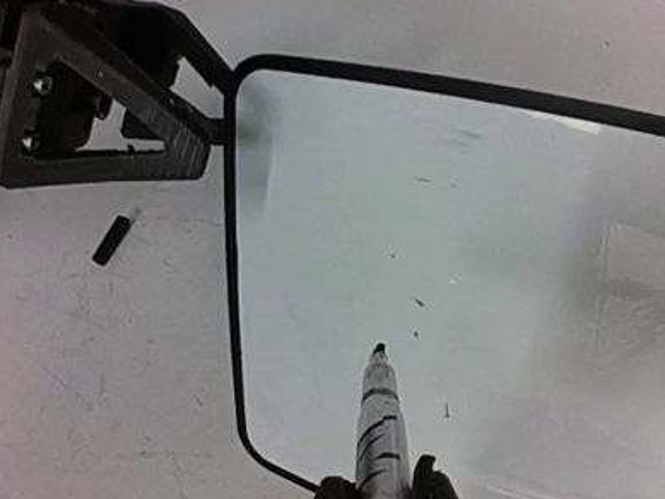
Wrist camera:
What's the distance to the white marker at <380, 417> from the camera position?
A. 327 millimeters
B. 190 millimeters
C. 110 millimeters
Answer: C. 110 millimeters
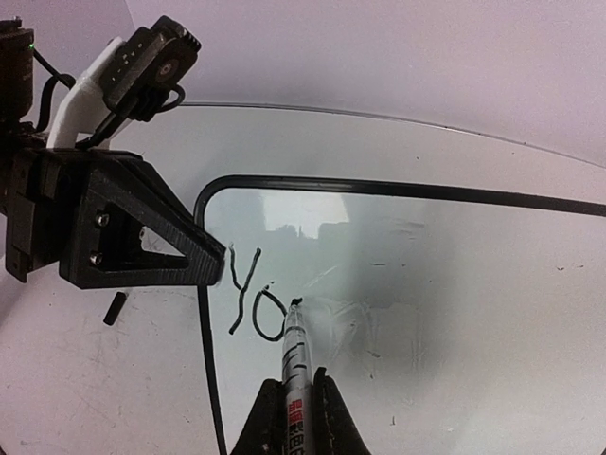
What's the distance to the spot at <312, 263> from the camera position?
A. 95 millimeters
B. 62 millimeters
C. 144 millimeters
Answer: C. 144 millimeters
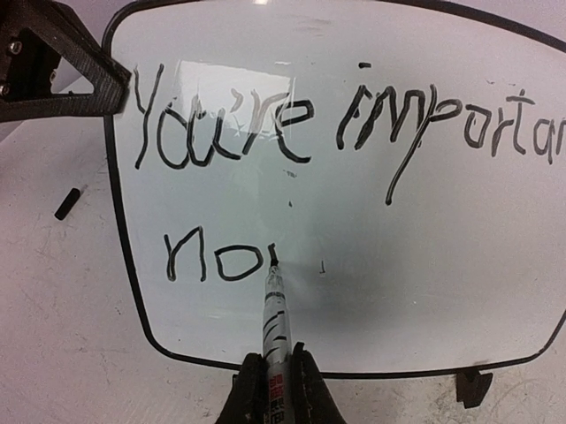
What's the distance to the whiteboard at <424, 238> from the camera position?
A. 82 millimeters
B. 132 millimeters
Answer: B. 132 millimeters
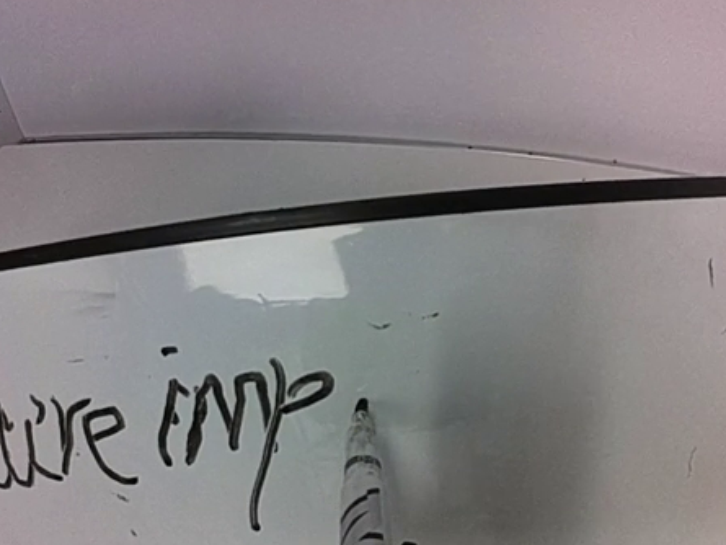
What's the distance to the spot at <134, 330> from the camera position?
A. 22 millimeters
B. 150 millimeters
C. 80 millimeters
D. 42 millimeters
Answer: B. 150 millimeters
